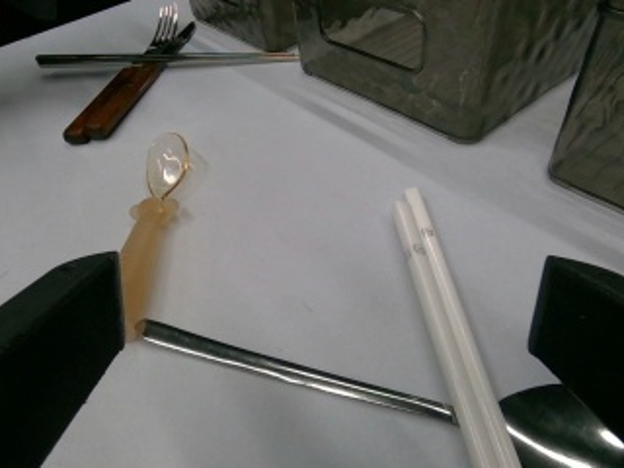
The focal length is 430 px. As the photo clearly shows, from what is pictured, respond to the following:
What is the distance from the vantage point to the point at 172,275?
19.4 centimetres

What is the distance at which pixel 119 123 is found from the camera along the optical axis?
11.81 inches

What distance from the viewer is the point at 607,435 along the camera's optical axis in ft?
0.413

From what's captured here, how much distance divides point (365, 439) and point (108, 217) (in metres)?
0.177

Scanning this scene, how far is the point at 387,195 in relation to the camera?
21.3 centimetres

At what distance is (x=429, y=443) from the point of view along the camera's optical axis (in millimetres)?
134

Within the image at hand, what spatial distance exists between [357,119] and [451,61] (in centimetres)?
6.7

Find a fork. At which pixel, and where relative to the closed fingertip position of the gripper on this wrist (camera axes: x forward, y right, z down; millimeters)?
(162, 24), offset (314, -155, -224)

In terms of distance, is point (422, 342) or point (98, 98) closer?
point (422, 342)

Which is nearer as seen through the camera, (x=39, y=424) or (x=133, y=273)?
(x=39, y=424)

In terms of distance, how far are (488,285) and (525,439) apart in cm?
5.9

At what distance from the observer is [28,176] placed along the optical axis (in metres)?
0.269

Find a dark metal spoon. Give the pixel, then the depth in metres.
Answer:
[309,375], 0.153 metres

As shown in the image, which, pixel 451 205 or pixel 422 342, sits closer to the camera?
pixel 422 342

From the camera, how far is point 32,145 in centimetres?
29.7

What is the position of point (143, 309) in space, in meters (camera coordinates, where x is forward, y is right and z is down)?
(0.181, -0.074, 0.033)

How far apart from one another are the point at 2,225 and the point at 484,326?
26.0 cm

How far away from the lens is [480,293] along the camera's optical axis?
0.170 m

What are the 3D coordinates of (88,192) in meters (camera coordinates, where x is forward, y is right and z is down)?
(0.248, -0.136, -0.025)
